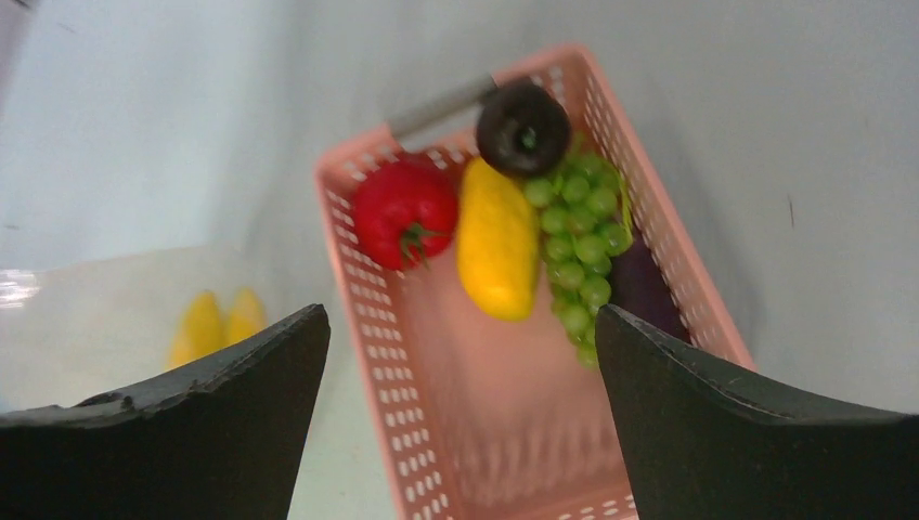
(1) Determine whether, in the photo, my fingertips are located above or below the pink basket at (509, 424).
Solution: Above.
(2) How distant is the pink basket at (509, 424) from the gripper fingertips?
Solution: 8.3 in.
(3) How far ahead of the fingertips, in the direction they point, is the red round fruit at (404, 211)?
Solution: 6.0 in.
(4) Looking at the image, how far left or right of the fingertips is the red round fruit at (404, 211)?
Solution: 1.6 in to the left.
